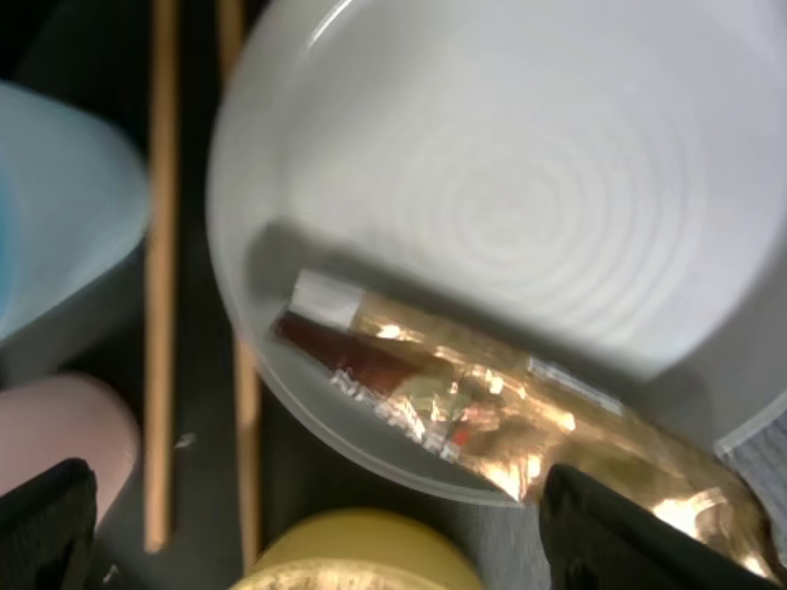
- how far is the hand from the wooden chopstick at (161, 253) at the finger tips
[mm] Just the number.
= 128
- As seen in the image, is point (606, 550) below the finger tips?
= yes
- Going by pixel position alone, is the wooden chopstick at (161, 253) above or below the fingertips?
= above
